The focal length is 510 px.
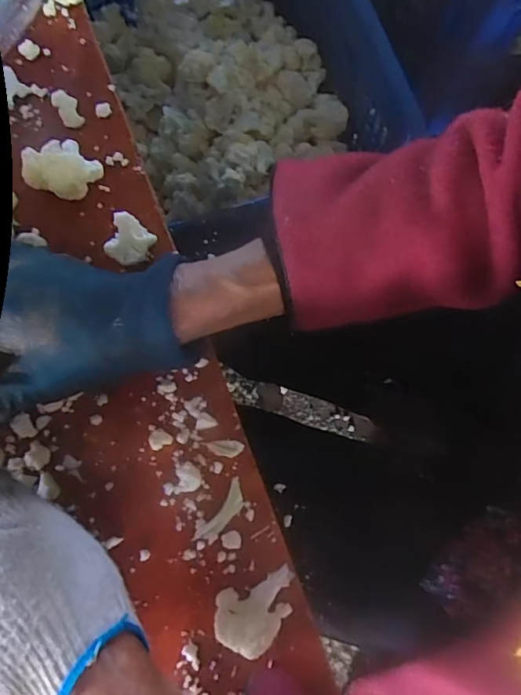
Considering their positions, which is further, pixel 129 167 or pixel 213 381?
pixel 129 167

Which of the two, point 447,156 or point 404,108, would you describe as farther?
point 404,108

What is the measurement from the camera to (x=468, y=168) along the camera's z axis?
0.271 metres

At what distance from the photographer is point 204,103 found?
0.576m

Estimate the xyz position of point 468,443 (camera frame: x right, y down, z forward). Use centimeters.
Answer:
(15.4, 7.1, 37.7)

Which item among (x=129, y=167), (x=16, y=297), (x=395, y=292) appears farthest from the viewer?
(x=129, y=167)

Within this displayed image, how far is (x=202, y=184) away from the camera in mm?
551

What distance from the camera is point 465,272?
28.7 centimetres

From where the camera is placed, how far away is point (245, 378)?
16.66 inches

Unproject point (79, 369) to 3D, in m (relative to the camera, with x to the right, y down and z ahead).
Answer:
(-0.095, 0.012, 0.266)

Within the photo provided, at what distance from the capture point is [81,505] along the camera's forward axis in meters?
0.306

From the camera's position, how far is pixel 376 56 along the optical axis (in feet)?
1.611

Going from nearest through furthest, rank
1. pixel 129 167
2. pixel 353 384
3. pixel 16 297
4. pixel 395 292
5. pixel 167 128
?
pixel 16 297 → pixel 395 292 → pixel 129 167 → pixel 353 384 → pixel 167 128

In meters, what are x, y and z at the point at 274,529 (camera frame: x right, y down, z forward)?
(0.008, 0.108, 0.300)

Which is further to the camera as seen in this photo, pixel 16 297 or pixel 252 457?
pixel 252 457

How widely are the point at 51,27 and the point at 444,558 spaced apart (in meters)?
0.454

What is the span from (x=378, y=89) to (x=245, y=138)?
14.4 cm

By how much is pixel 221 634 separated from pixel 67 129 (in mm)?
342

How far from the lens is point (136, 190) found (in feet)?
1.148

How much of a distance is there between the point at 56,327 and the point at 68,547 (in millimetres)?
108

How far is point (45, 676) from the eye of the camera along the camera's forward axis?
0.660 feet

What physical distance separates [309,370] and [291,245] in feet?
0.490

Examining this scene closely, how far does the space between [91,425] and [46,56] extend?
0.905 feet
